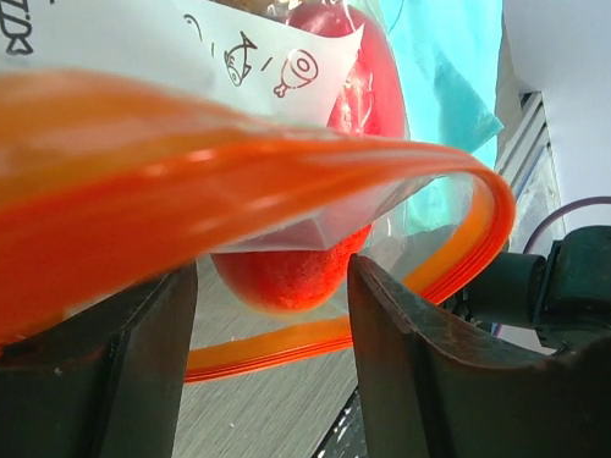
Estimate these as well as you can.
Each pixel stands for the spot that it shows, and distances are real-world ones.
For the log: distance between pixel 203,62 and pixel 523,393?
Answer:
approx. 4.1 in
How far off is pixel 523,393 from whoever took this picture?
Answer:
approx. 1.9 in
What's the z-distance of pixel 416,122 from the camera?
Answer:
approx. 13.9 in
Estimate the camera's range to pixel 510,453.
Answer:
approx. 2.1 in
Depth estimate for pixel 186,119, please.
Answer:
approx. 4.5 in
